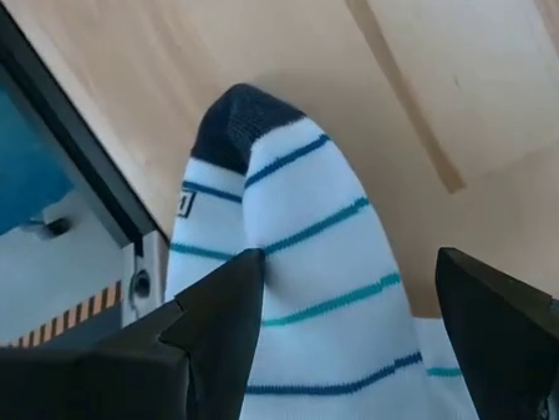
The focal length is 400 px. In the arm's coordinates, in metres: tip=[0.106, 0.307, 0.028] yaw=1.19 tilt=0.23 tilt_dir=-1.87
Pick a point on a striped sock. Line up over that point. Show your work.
Striped sock: pixel (305, 282)
Spot straight below the gripper: (351, 266)
Gap right in the picture ~ -0.012 m
Gap up in the picture ~ -0.004 m
Picture right, in the arm's axes = (cos(yaw), sin(yaw)) = (cos(1.19), sin(1.19)) = (0.372, 0.928)
Picture up, in the arm's axes = (-sin(yaw), cos(yaw)) = (-0.928, 0.372)
Move = gap right * picture right + gap up * picture up = -0.012 * (0.372, 0.928) + (-0.004) * (-0.928, 0.372) = (-0.001, -0.013) m
Target = tip + move = (0.106, 0.307) + (-0.001, -0.013) = (0.105, 0.294) m
Distance to move = sqrt((-0.001)**2 + (-0.013)**2) = 0.013 m
Lined up to begin with (within 0.02 m)? 0.013 < 0.02, so yes
